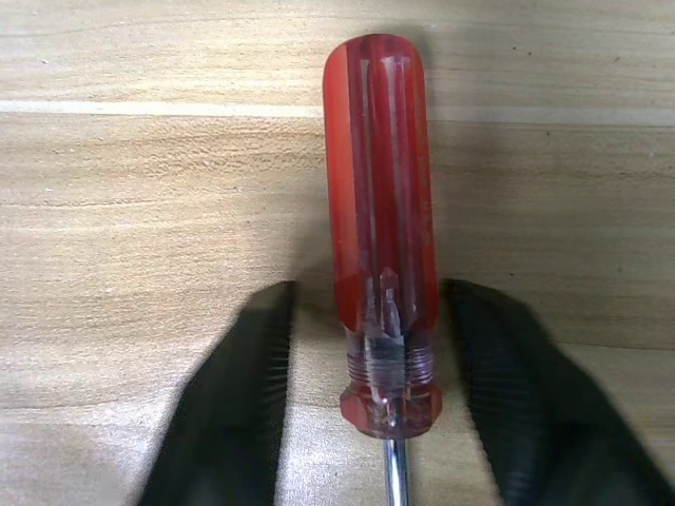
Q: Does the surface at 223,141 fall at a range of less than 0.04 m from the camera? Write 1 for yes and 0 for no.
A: 0
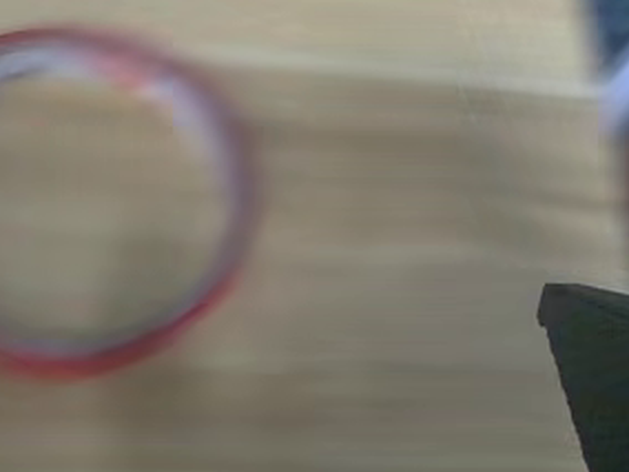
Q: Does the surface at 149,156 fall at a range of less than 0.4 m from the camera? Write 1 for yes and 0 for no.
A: 1
